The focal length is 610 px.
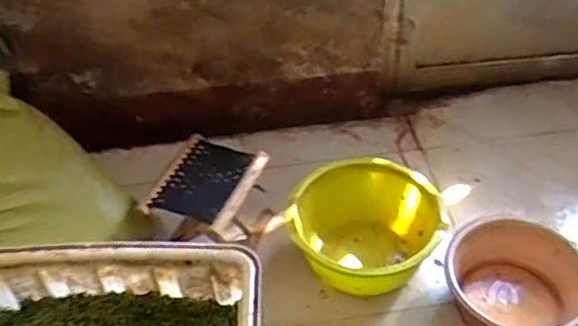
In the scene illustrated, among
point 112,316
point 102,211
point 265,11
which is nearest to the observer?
point 112,316

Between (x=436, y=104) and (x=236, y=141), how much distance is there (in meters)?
0.723

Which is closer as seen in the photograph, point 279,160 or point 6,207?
point 6,207

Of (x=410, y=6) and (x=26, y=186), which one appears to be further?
(x=410, y=6)

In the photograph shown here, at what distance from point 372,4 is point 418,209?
2.055ft

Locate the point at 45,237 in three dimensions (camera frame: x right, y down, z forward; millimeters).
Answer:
(-579, 177, 1484)

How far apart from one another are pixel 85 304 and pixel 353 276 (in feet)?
2.101

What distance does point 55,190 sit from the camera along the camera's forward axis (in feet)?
4.922

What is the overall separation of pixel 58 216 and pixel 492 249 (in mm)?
1101

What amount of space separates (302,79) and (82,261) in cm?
97.7

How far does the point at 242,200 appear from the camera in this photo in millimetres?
1533

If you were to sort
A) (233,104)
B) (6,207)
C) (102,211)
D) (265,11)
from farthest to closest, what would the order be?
1. (233,104)
2. (265,11)
3. (102,211)
4. (6,207)

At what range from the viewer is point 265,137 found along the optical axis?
207.7cm

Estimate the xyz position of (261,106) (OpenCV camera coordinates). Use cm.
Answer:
(-8.7, -18.1, 197.7)

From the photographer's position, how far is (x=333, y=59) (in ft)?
6.289

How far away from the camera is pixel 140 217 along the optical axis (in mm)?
1619

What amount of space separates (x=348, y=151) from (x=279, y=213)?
363 mm

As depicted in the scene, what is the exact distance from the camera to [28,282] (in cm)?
127.8

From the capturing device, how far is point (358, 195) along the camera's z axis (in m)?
1.746

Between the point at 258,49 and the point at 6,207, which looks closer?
the point at 6,207

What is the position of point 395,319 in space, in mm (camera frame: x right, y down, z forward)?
(280, 408, 1599)

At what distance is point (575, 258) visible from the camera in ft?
4.892

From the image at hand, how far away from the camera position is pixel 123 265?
1.245 meters
